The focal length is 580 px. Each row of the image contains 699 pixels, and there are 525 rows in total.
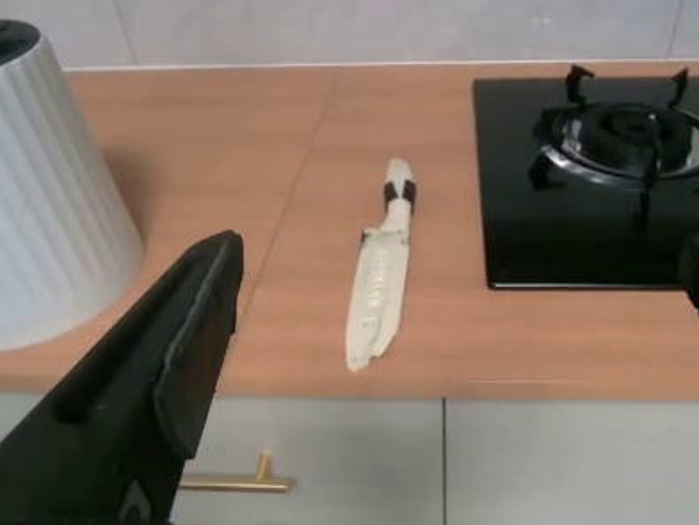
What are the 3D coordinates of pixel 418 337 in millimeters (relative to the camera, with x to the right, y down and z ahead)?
(55, 58, 446)

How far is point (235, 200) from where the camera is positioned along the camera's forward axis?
0.608 meters

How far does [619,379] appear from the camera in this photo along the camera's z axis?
0.400 meters

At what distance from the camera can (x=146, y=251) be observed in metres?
0.557

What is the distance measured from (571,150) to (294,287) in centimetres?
34.4

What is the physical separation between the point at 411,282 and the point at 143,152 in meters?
0.385

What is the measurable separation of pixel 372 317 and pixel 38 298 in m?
0.252

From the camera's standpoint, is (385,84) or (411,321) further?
(385,84)

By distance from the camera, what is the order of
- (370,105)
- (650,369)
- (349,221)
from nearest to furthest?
1. (650,369)
2. (349,221)
3. (370,105)

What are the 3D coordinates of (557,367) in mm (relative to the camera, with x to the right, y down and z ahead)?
(154, 78, 414)

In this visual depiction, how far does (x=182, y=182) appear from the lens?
2.117 ft

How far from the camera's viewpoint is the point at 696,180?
559 millimetres

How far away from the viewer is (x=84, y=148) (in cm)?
46.1

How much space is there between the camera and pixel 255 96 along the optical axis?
0.793 meters

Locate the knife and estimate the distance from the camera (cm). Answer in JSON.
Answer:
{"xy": [379, 269], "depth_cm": 48.7}

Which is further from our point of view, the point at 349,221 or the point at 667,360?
the point at 349,221

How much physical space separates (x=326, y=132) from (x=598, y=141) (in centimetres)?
31.3

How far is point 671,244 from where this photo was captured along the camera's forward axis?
0.492 metres
